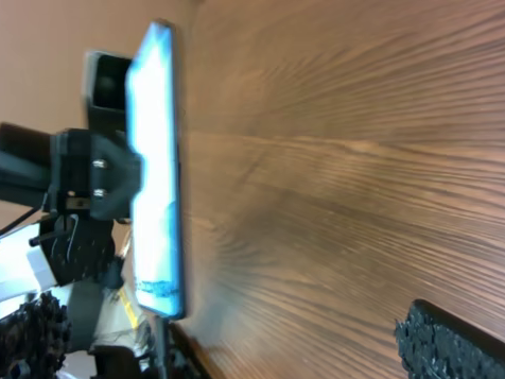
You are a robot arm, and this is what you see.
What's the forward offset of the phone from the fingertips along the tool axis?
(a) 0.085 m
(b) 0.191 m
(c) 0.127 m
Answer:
c
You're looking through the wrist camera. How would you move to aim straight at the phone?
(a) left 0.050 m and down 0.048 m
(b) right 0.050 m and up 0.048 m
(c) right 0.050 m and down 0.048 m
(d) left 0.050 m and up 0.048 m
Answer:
d
